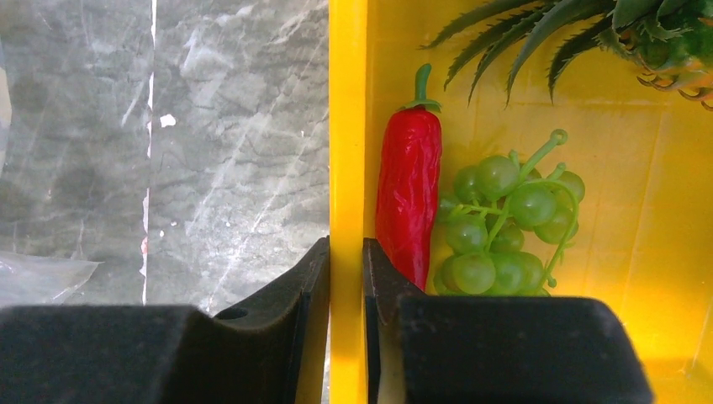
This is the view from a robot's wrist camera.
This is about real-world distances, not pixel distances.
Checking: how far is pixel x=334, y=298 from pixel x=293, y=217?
7.2 cm
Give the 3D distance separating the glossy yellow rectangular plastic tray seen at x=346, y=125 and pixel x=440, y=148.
5.9 cm
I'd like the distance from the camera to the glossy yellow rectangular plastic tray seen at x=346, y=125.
12.6 cm
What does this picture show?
A black gripper is at the wall of a yellow plastic bin that holds a red chili pepper, a bunch of green grapes and part of a pineapple, next to a scuffed grey surface.
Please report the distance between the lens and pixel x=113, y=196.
19.0 cm
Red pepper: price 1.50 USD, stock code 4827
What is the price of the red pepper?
1.50 USD
